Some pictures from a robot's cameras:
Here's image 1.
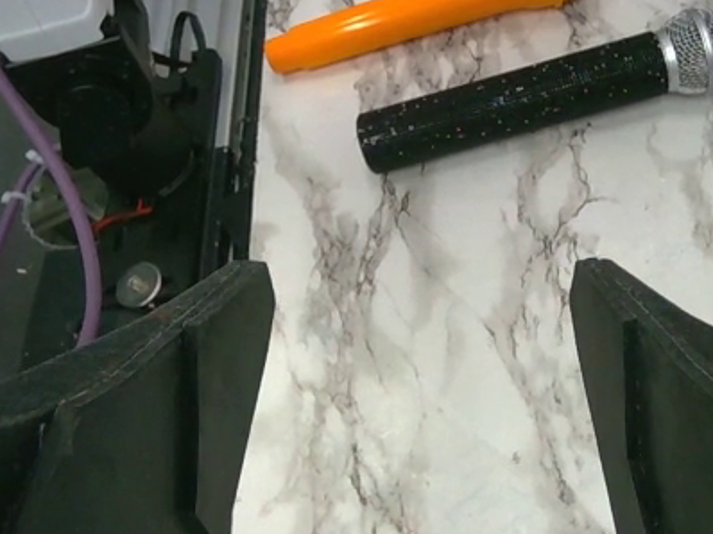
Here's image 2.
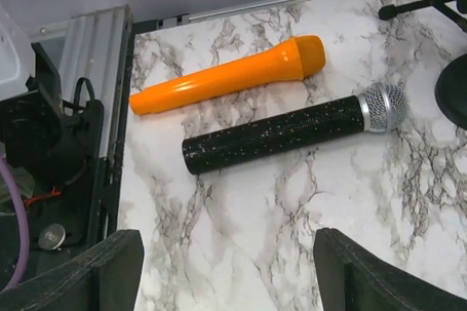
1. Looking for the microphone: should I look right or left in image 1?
right
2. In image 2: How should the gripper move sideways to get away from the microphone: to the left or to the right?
left
